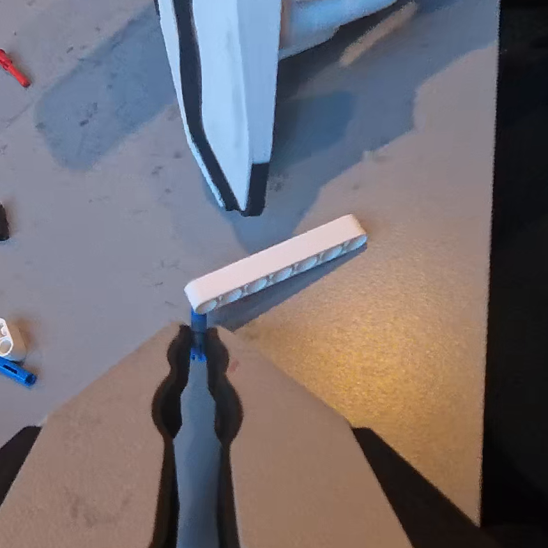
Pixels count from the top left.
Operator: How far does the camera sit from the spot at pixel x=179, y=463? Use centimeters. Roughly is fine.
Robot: 14 centimeters
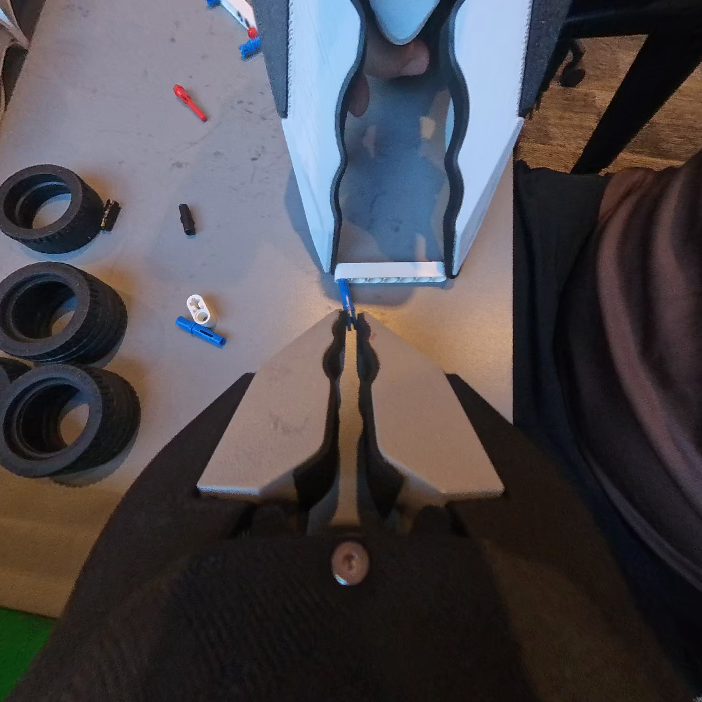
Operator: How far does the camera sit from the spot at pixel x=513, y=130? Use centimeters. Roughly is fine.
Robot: 11 centimeters
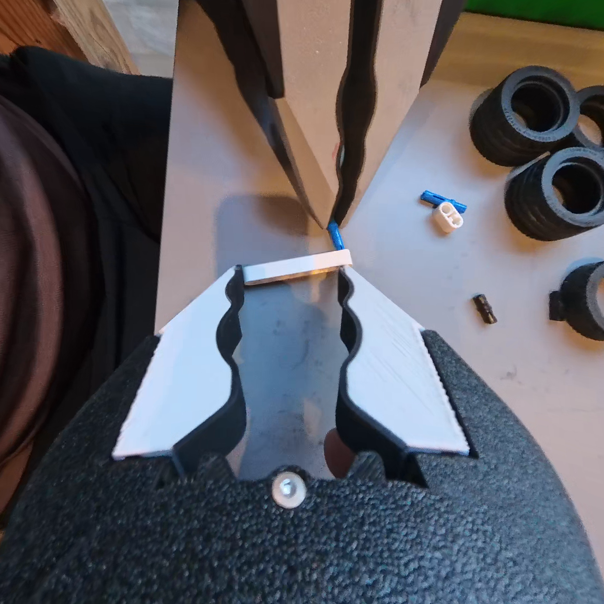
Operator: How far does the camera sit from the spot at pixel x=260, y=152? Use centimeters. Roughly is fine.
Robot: 16 centimeters
